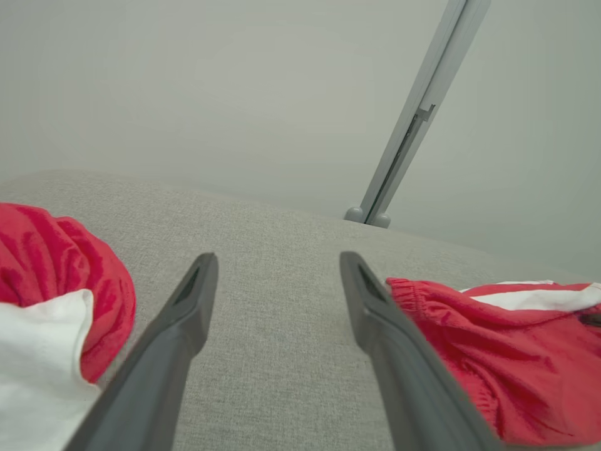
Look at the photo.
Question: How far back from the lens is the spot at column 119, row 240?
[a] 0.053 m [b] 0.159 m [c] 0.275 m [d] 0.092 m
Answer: [c]

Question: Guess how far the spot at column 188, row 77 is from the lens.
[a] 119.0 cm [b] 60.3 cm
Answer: [b]

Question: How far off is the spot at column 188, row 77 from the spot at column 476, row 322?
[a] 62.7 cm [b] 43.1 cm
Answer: [a]

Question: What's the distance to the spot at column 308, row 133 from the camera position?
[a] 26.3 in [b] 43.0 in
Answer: [a]

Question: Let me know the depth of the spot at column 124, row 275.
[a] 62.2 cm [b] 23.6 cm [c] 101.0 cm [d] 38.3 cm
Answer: [b]

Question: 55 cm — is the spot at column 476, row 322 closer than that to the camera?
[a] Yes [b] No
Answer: [a]

